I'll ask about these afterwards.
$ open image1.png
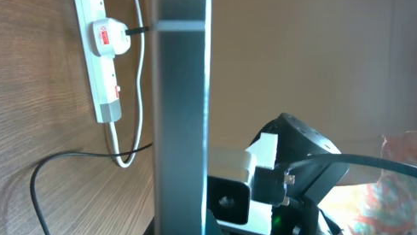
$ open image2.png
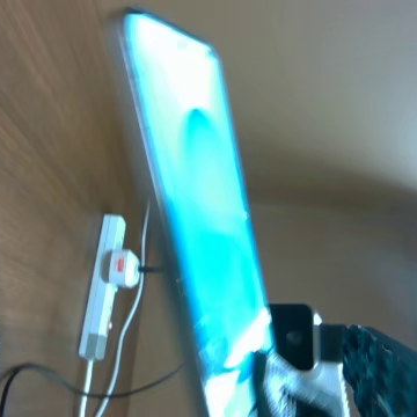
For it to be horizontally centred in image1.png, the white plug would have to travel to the right.
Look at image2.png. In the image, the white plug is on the left.
